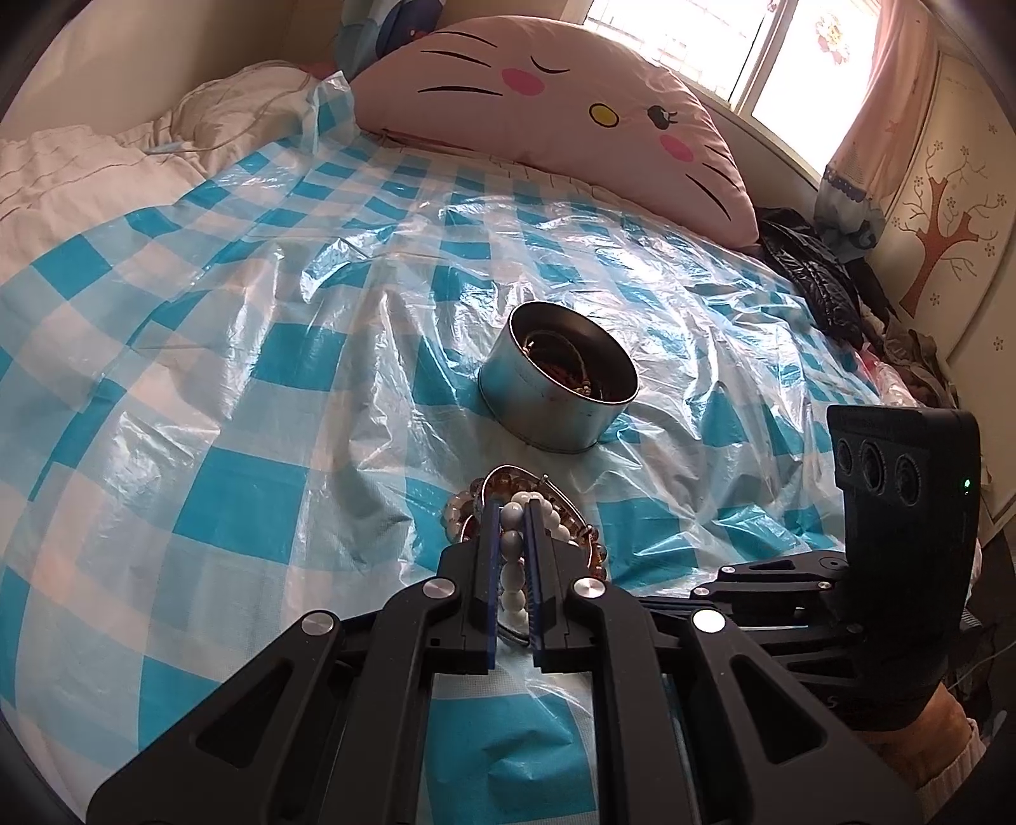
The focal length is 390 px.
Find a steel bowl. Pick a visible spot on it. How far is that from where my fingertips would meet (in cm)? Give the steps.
Where the fingertips would meet: at (504, 515), depth ~ 13.1 cm
Steel bowl: at (541, 410), depth ~ 22.9 cm
Forward = object depth - fingertip depth = 22.9 - 13.1 = 9.8 cm
Right of the fingertips ~ 2.2 cm
Down from the fingertips ~ -3.6 cm
Distance = sqrt(forward**2 + right**2 + down**2) = sqrt(9.8**2 + 2.2**2 + (-3.6)**2) = 10.7 cm
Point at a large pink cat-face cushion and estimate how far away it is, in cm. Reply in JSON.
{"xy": [552, 96], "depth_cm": 64.8}
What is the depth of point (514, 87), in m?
0.630
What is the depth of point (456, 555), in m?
0.094
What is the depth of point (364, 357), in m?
0.236
